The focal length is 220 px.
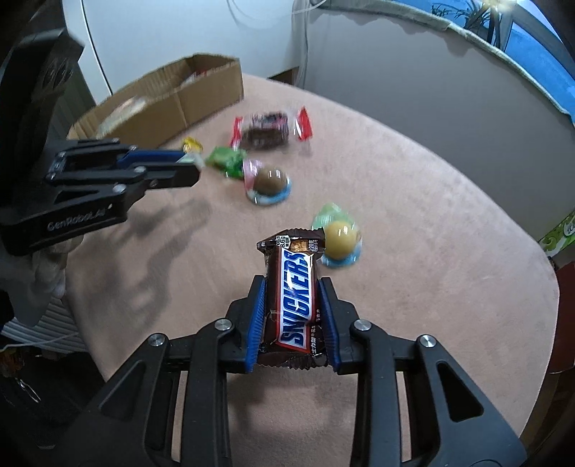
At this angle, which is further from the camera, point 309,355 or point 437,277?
point 437,277

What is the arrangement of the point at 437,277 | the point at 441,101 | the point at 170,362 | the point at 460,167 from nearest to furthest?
1. the point at 170,362
2. the point at 437,277
3. the point at 441,101
4. the point at 460,167

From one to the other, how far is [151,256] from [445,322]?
0.255 meters

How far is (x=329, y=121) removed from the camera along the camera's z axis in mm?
252

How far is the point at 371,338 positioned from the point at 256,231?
128mm

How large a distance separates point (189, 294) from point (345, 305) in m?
0.117

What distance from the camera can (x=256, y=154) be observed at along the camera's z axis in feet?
0.729

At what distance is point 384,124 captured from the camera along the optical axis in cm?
63.9

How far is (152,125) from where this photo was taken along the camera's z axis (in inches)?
7.96

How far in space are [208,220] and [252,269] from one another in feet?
0.198

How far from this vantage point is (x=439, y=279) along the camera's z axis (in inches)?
6.09

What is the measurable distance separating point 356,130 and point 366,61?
494mm

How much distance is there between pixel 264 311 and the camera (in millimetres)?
103

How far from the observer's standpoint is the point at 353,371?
6.6 centimetres

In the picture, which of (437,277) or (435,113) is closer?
(437,277)

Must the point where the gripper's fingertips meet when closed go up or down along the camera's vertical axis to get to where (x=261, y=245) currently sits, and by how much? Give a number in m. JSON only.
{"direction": "up", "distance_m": 0.026}

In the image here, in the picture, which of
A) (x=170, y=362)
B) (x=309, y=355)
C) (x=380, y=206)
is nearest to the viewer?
(x=170, y=362)

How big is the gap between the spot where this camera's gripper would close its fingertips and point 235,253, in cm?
6.1

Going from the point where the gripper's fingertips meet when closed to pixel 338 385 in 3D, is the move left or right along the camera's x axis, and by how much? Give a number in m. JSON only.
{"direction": "right", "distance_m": 0.032}

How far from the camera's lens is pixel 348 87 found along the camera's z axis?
0.624 m

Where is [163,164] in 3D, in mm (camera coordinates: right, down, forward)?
(-84, -43, 127)

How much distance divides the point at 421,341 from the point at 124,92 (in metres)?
0.468

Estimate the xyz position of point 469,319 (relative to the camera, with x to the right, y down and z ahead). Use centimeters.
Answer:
(15.9, 8.1, 13.4)

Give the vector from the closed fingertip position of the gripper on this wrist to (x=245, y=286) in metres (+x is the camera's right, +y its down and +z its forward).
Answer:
(-0.033, 0.006, 0.026)

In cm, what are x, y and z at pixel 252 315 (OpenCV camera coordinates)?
(-1.5, 3.6, 8.6)

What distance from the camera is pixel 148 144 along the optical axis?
217mm

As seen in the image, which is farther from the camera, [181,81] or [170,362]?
[181,81]
